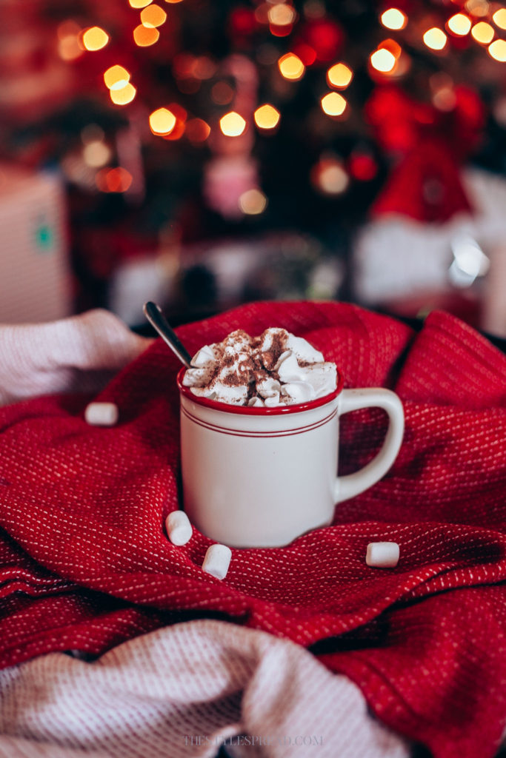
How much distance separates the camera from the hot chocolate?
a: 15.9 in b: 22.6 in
b: 22.6 in
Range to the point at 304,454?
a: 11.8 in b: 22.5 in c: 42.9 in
b: 22.5 in
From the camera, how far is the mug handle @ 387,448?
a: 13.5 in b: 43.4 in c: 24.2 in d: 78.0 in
c: 24.2 in
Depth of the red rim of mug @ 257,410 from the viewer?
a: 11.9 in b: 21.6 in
b: 21.6 in
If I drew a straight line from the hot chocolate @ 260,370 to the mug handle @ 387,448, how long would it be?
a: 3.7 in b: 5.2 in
a: 3.7 in
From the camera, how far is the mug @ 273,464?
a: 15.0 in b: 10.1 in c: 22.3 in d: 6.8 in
c: 22.3 in
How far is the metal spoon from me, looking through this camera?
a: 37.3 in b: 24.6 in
b: 24.6 in
